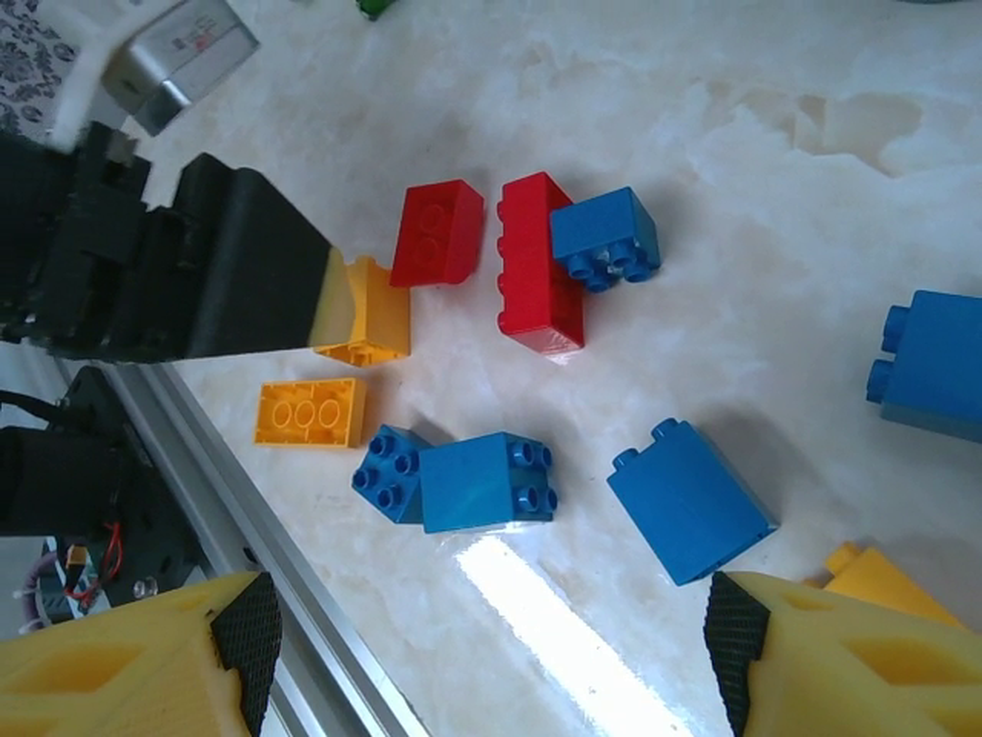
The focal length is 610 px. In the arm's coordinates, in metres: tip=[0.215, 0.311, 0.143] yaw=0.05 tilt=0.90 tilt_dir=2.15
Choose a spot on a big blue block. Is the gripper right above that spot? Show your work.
Big blue block: at (691, 507)
Where the gripper would land: (675, 580)
Error right in the image ≈ 0.007 m
Error up in the image ≈ 0.021 m
Image right, in the arm's axes = (cos(yaw), sin(yaw)) = (cos(0.05), sin(0.05)) = (0.999, 0.050)
Image up, in the arm's axes = (-sin(yaw), cos(yaw)) = (-0.050, 0.999)
Move = error right × image right + error up × image up = 0.007 × (0.999, 0.050) + 0.021 × (-0.050, 0.999) = (0.006, 0.021) m
Target = tip + move = (0.215, 0.311) + (0.006, 0.021) = (0.221, 0.332) m
Length of the move = √(0.006² + 0.021²) = 0.022 m
Lined up (within 0.02 m)? 0.022 ≥ 0.02, so no
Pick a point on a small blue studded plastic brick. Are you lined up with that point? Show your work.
Small blue studded plastic brick: at (387, 476)
Where the gripper would land: (675, 580)
Error right in the image ≈ -0.120 m
Error up in the image ≈ 0.039 m
Image right, in the arm's axes = (cos(yaw), sin(yaw)) = (cos(0.05), sin(0.05)) = (0.999, 0.050)
Image up, in the arm's axes = (-sin(yaw), cos(yaw)) = (-0.050, 0.999)
Move = error right × image right + error up × image up = -0.120 × (0.999, 0.050) + 0.039 × (-0.050, 0.999) = (-0.122, 0.033) m
Target = tip + move = (0.215, 0.311) + (-0.122, 0.033) = (0.093, 0.344) m
Length of the move = √((-0.122)² + 0.033²) = 0.126 m
Lined up (within 0.02 m)? 0.126 ≥ 0.02, so no
